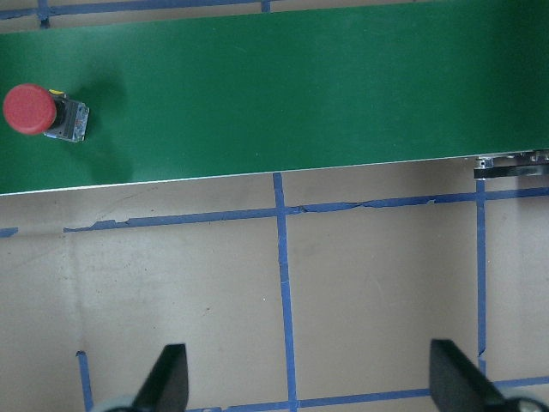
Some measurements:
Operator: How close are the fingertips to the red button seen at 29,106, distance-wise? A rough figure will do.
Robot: 30 centimetres
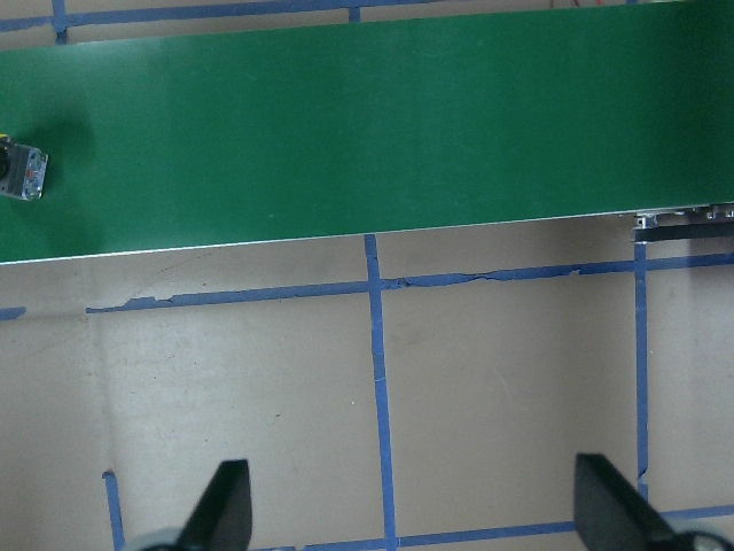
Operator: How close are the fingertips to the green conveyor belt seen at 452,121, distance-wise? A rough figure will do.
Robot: 29 centimetres
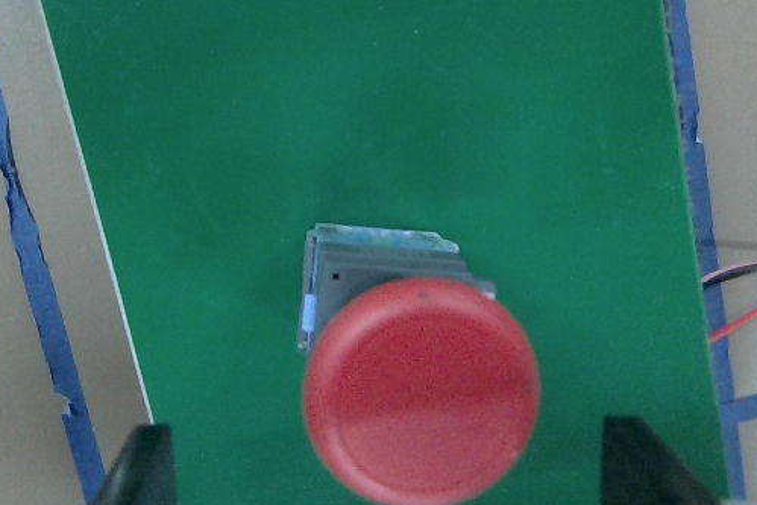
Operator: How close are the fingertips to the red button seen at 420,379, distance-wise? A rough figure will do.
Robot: 3 centimetres
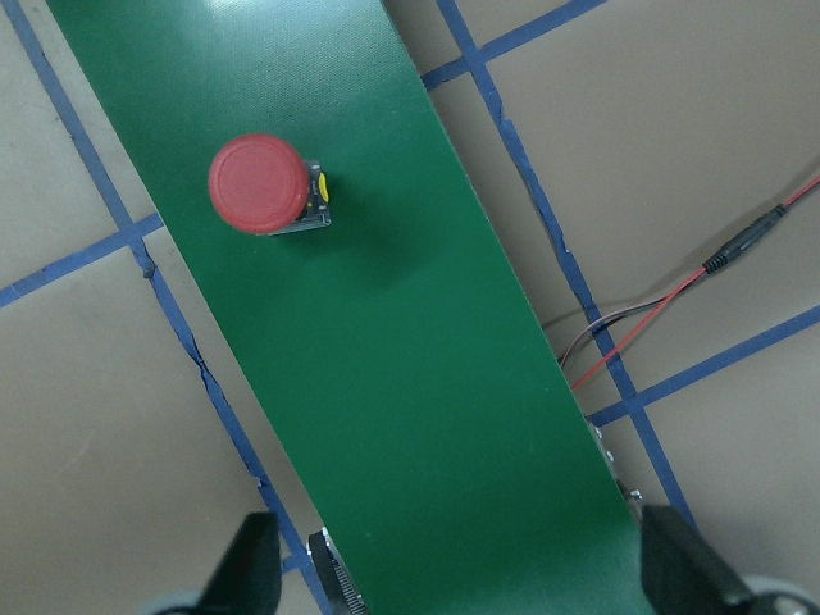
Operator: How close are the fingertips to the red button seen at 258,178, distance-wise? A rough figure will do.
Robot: 14 centimetres
